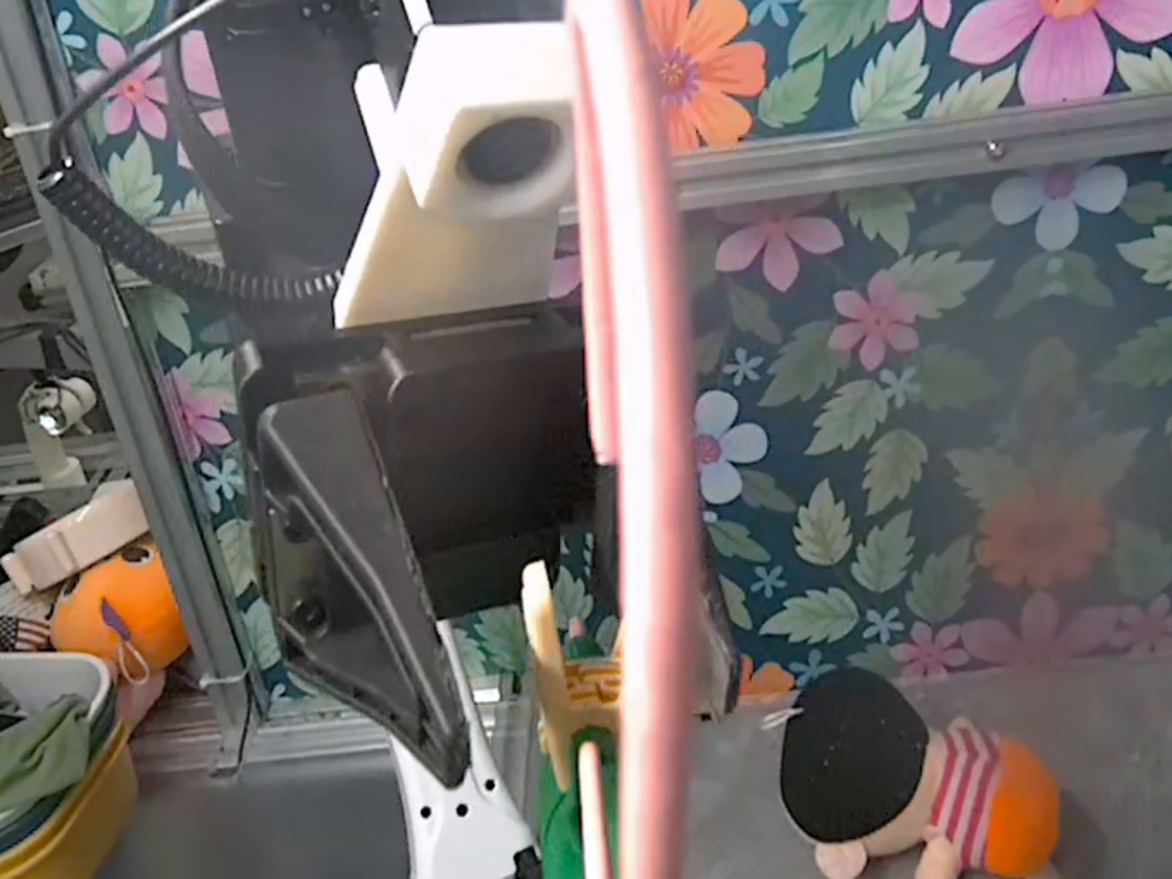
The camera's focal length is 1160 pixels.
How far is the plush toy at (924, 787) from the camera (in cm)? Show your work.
Actual span ~ 17.1 cm
Opposite edges: (782, 764), (1061, 810)
Apparent span = sqrt((1061 - 782)**2 + (810 - 764)**2) = 283 px
Depth = focal length * actual span / apparent span = 1160 * 17.1 / 283 = 70.1 cm
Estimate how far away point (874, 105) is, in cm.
75.2
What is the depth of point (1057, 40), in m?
0.731
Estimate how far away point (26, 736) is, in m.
0.764
